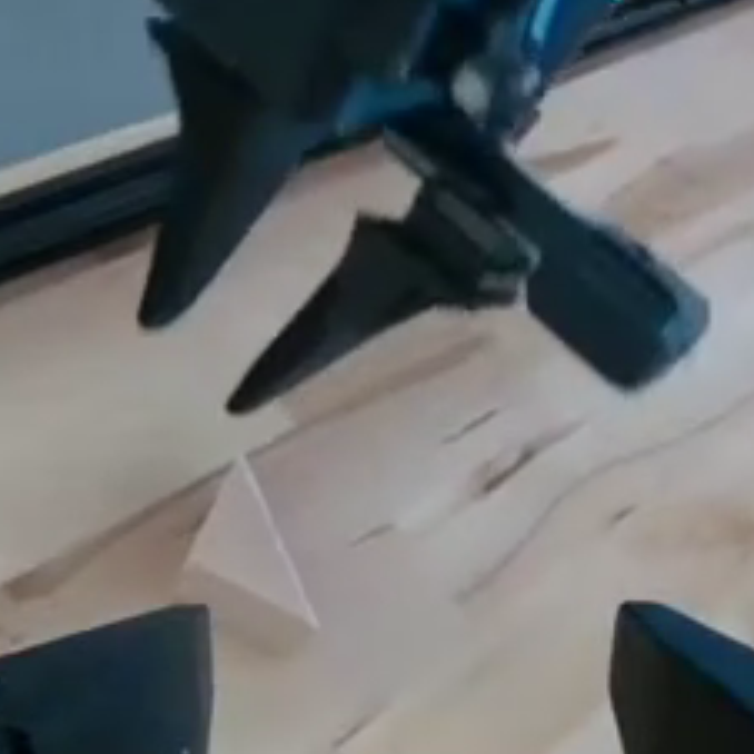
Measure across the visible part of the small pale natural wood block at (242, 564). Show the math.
Real size ≈ 3.4 cm
Edges: (177, 593), (284, 546)
Size in pixels = √((284 − 177)² + (593 − 546)²) = 117 px
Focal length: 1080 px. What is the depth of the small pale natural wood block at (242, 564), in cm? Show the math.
Depth = focal length × real size ÷ size in pixels = 1080 × 3.4 ÷ 117 = 31.4 cm
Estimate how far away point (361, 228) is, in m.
0.247
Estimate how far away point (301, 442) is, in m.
0.368
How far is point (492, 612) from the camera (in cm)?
35.4
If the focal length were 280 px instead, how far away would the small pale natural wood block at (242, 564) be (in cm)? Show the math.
Depth = focal length × real size ÷ size in pixels = 280 × 3.4 ÷ 117 = 8.1 cm
